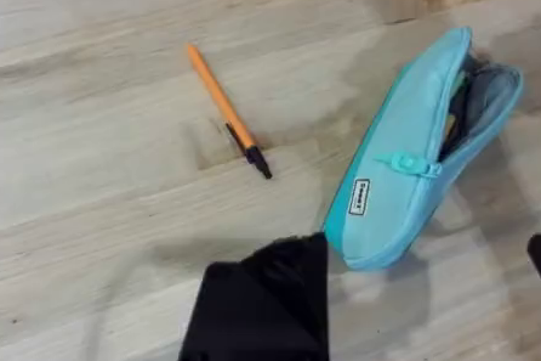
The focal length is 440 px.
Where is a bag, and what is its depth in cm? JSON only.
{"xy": [413, 154], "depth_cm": 35.7}
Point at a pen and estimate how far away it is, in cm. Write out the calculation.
Pixel: (234, 127)
Opposite edges: (186, 48), (268, 178)
Apparent size = √((268 - 186)² + (178 - 48)²) = 154 px
True size ≈ 14.3 cm
Depth = focal length · true size / apparent size = 440 · 14.3 / 154 = 40.9 cm
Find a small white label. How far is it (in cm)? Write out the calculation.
Pixel: (359, 199)
Opposite edges: (356, 214), (363, 179)
Apparent size = √((363 - 356)² + (214 - 179)²) = 36 px
True size ≈ 3.1 cm
Depth = focal length · true size / apparent size = 440 · 3.1 / 36 = 37.9 cm
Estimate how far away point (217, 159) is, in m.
0.410
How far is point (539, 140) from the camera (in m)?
0.483
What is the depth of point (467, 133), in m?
0.413
